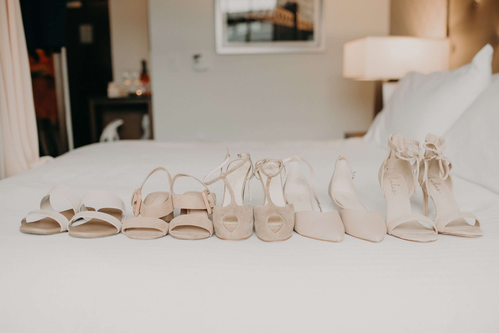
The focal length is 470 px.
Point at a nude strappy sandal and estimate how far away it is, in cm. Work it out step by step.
Position in the image: (402, 190)
Endpoints: (395, 134), (409, 240)
Size in the image = sqrt((409 - 395)**2 + (240 - 134)**2) = 107 px
True size ~ 22.6 cm
Depth = focal length * true size / size in the image = 470 * 22.6 / 107 = 99.3 cm
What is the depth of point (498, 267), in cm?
76.2
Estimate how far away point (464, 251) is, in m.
0.801
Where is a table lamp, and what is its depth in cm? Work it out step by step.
Position in the image: (392, 61)
Endpoints: (343, 69), (448, 52)
Size in the image = sqrt((448 - 343)**2 + (69 - 52)**2) = 106 px
True size ~ 48.2 cm
Depth = focal length * true size / size in the image = 470 * 48.2 / 106 = 213.7 cm
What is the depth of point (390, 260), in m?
0.777
